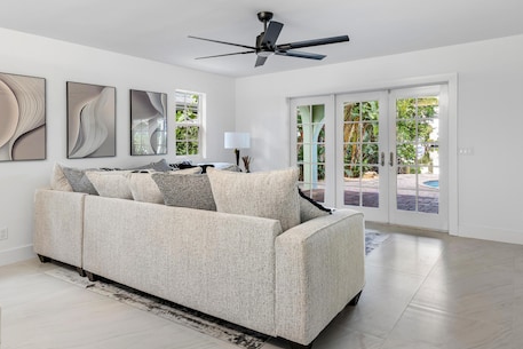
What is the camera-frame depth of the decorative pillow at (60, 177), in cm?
360.0
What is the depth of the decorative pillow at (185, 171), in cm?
276.0
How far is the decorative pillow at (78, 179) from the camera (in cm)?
344.7
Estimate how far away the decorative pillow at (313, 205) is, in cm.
240.8
